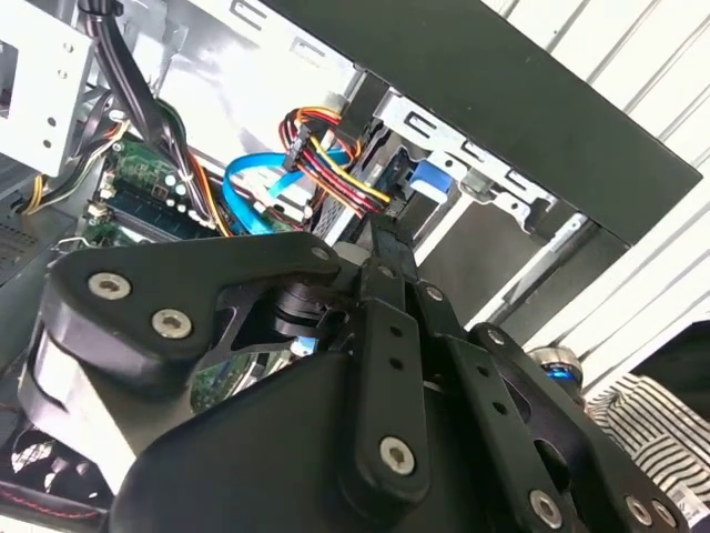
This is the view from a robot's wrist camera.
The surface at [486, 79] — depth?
14.7 centimetres

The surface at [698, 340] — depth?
74.1 centimetres

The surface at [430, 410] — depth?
8.6 centimetres

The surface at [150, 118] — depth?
21.1 centimetres

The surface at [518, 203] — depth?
18.8 centimetres

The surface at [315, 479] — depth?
6.2 centimetres

